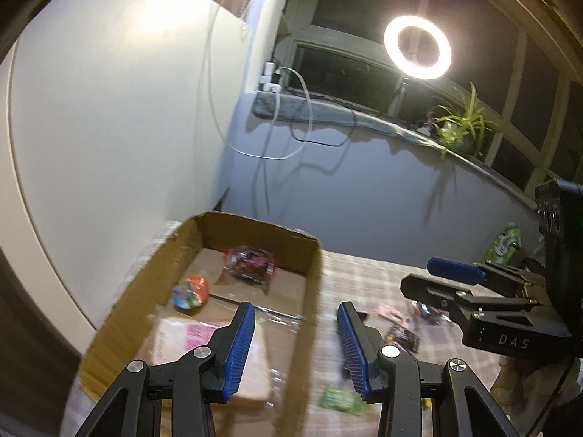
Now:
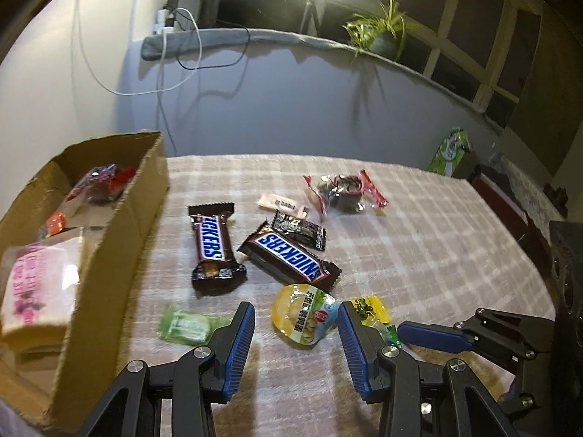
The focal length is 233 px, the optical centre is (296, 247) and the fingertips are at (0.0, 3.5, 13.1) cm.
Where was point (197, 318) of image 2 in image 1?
[345, 393]
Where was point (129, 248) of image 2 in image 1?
[307, 344]
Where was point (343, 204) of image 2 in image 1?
[430, 318]
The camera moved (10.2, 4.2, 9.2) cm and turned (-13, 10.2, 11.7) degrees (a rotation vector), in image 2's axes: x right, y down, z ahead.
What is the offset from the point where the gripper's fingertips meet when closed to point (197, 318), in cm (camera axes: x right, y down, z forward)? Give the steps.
Match in image 1: (345, 393)
Lens distortion: too large to triangulate
Depth ≈ 14.2 cm
Right of the camera ≈ -6.6 cm
Down from the camera ≈ 4.7 cm
From the fingertips = (right, down, depth) - fingertips = (-6.6, 4.7, 14.2) - (0.0, 3.5, 13.1) = (-6.6, 1.2, 1.1) cm
Would the fingertips close on that exact spot? no
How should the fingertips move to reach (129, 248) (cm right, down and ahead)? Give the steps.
Match in image 1: (307, 344)
Lens distortion: too large to triangulate
Depth ≈ 13.7 cm
Right of the camera ≈ -12.1 cm
Down from the camera ≈ 0.1 cm
From the fingertips = (right, down, depth) - fingertips = (-12.1, 0.1, 13.7) - (0.0, 3.5, 13.1) = (-12.1, -3.4, 0.6) cm
Would the fingertips close on that exact spot? no
